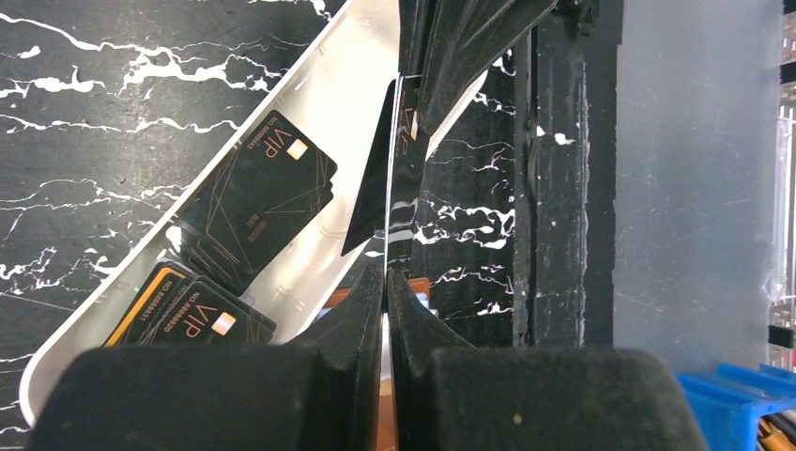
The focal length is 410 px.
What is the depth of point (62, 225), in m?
0.25
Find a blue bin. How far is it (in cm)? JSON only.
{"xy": [733, 394], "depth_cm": 44.3}
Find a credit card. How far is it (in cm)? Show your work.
Position in the image: (267, 190)
Edge pixels: (200, 259), (312, 142)
Apparent size = √((312 - 200)² + (259 - 142)²) = 162 px
Actual size ≈ 9.6 cm
Depth = focal length × actual size / apparent size = 410 × 9.6 / 162 = 24.3 cm
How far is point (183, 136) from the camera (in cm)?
27.7
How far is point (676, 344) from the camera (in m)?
0.54
